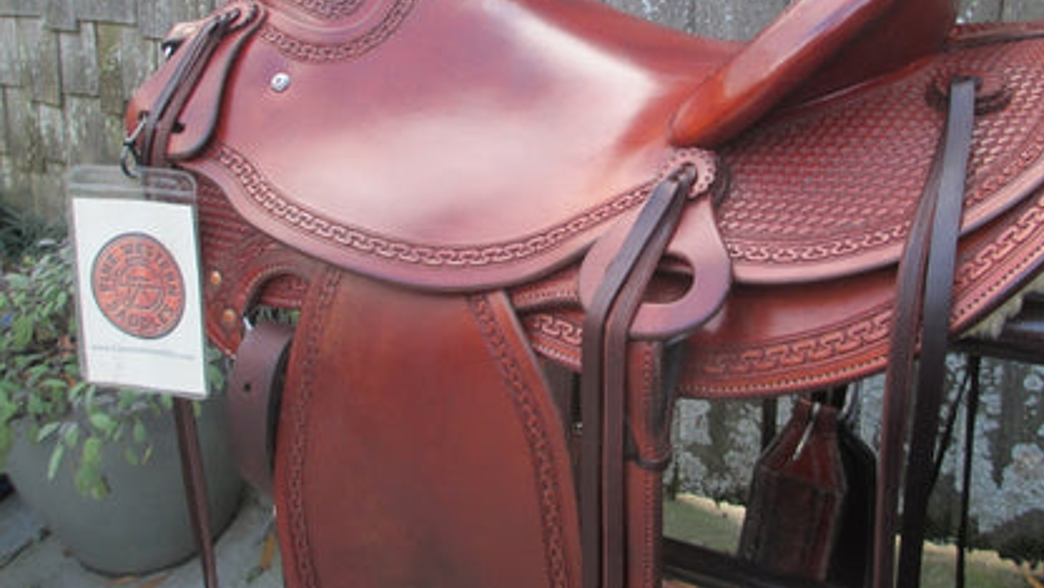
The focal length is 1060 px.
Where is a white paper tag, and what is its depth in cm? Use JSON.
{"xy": [139, 280], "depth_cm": 65.6}
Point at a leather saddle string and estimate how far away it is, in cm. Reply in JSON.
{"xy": [181, 86], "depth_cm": 68.6}
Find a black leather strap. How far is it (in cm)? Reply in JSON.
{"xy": [257, 400], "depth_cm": 61.6}
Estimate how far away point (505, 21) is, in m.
0.65
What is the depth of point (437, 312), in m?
0.56
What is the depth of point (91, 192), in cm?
65.4
